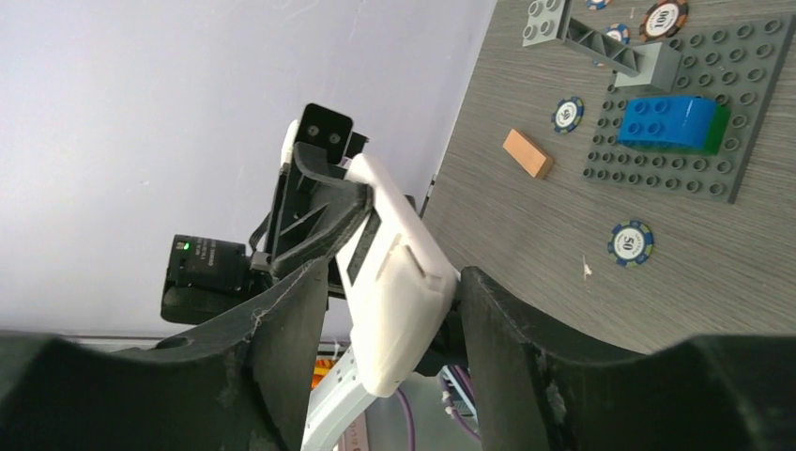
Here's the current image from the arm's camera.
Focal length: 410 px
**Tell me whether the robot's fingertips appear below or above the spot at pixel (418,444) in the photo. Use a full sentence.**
In the photo, the robot's fingertips are above the spot at pixel (418,444).

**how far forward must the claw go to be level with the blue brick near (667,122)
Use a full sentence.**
Counting only the direction the gripper points, the blue brick near (667,122) is ahead of the jaw tips by 157 millimetres.

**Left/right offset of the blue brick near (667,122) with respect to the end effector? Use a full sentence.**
The sideways correction needed to align the end effector with the blue brick near (667,122) is 192 millimetres right.

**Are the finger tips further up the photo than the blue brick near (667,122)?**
No.

